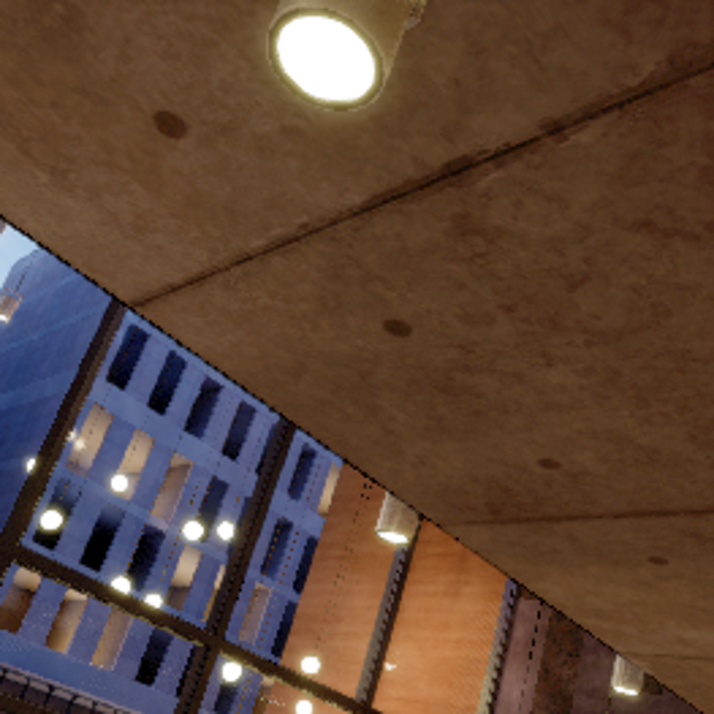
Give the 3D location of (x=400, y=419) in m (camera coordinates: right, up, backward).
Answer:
(0.13, -0.21, -2.70)

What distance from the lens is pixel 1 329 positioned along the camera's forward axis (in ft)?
144

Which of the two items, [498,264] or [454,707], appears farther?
[454,707]

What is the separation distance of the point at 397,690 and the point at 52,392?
2644cm

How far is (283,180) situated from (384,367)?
0.72 m

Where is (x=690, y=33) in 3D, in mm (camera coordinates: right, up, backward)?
(497, 469, -1377)

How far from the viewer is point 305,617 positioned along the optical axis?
41.6 feet

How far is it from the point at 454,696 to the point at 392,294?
910 cm

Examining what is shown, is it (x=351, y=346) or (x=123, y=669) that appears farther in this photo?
(x=123, y=669)

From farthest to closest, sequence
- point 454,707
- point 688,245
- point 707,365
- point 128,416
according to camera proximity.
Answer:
1. point 128,416
2. point 454,707
3. point 707,365
4. point 688,245

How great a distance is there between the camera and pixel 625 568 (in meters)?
3.22

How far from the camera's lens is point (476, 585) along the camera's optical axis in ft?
35.7

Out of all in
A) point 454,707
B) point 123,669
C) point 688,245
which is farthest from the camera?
point 123,669

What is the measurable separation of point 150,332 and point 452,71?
3529 centimetres

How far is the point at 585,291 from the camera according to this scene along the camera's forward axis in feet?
6.36

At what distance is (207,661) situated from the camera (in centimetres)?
710

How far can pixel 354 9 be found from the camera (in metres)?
1.10

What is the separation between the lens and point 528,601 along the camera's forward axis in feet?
33.5

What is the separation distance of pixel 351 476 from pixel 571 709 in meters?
5.73

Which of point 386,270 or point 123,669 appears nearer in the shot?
point 386,270

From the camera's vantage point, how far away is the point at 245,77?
1702 mm

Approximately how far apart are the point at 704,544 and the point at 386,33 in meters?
2.29

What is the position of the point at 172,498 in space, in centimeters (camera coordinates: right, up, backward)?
(-767, -603, -3554)
